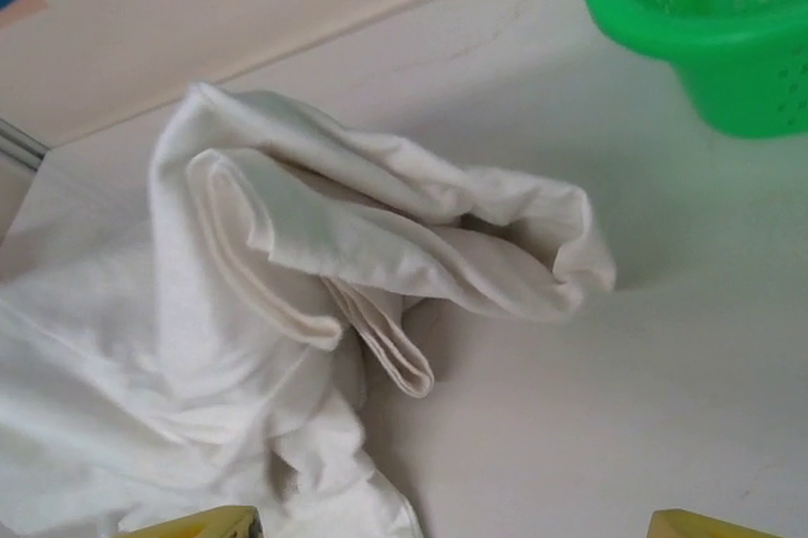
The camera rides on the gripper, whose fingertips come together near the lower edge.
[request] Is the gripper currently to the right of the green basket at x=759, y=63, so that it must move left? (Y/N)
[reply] N
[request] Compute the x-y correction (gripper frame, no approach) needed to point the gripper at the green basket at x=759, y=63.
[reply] right: 4.4 inches / up: 2.8 inches
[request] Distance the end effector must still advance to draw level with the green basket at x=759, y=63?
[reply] 6.1 inches
